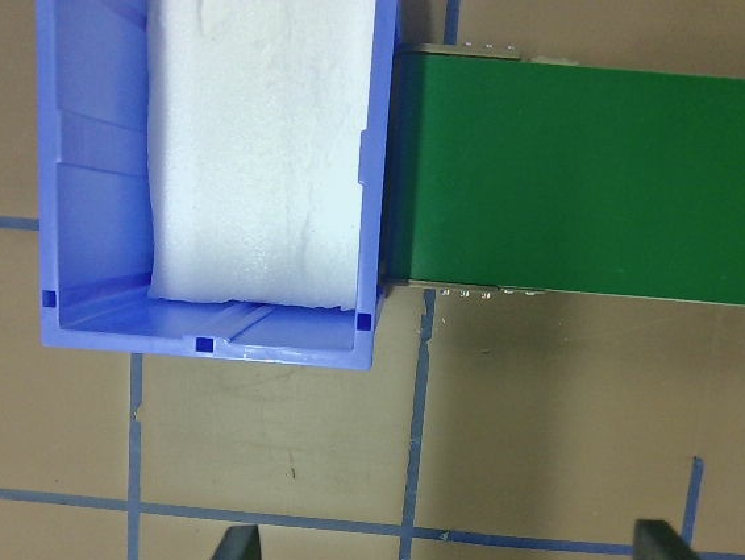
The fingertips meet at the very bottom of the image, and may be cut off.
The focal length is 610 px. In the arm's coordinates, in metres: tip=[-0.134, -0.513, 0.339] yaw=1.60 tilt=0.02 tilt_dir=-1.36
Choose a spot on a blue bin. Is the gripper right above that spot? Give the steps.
Blue bin: pixel (96, 237)
Where the gripper would land: (420, 339)
Error right in the image ≈ -0.213 m
Error up in the image ≈ 0.086 m
Image right, in the arm's axes = (cos(yaw), sin(yaw)) = (cos(1.60), sin(1.60)) = (-0.029, 1.000)
Image up, in the arm's axes = (-sin(yaw), cos(yaw)) = (-1.000, -0.029)
Move = error right · image right + error up · image up = -0.213 · (-0.029, 1.000) + 0.086 · (-1.000, -0.029) = (-0.080, -0.215) m
Target = tip + move = (-0.134, -0.513) + (-0.080, -0.215) = (-0.214, -0.728) m
Length of the move = √((-0.080)² + (-0.215)²) = 0.229 m
Lined up (within 0.02 m)? 0.229 ≥ 0.02, so no
